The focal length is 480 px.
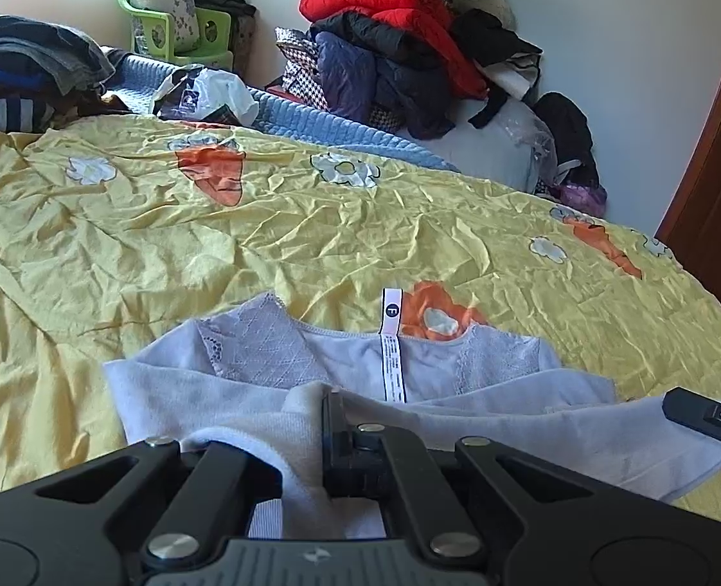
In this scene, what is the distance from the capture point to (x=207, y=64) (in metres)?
1.828

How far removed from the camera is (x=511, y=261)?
0.554m

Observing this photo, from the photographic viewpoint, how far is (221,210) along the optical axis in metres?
0.461

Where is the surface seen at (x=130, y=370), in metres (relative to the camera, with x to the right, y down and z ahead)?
(-0.127, 0.044, 0.244)

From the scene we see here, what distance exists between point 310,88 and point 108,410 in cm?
147.3

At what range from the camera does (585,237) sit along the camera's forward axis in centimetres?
69.9

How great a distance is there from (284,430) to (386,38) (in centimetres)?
150.1

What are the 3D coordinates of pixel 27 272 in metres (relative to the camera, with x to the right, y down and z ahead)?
(-0.257, -0.016, 0.308)

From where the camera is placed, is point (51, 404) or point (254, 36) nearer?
point (51, 404)

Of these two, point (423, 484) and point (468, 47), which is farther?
point (468, 47)

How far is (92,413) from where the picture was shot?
242 mm

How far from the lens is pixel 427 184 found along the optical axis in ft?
2.225

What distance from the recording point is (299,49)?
4.654 ft

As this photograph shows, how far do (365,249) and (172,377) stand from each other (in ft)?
0.882

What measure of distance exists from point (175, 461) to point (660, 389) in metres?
0.487

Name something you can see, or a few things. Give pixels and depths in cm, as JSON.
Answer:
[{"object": "lavender garment", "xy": [354, 370], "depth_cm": 33.1}, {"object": "yellow quilt", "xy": [65, 222], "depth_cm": 37.0}]

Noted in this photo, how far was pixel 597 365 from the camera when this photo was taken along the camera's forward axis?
0.429 m
